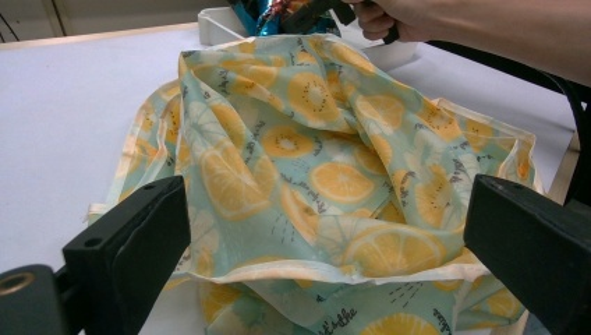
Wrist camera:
Distance from camera: which is greater, pixel x=101, y=13 or pixel x=55, y=229? Reply in plain English. Answer: Comparing pixel x=55, y=229 and pixel x=101, y=13, the more distant object is pixel x=101, y=13.
Is it pixel x=540, y=108 or pixel x=519, y=155 that's closer to the camera? Reply in plain English. Answer: In the comparison between pixel x=540, y=108 and pixel x=519, y=155, the closer to the camera is pixel x=519, y=155.
What depth would a depth sensor at the camera report for pixel x=268, y=115? Reply in plain English. Answer: The distance from the camera to pixel x=268, y=115 is 0.268 m.
depth check: pixel x=565, y=166 vs pixel x=501, y=311, which is farther
Reply in plain English. Answer: Between pixel x=565, y=166 and pixel x=501, y=311, the greater distance from the camera belongs to pixel x=565, y=166.
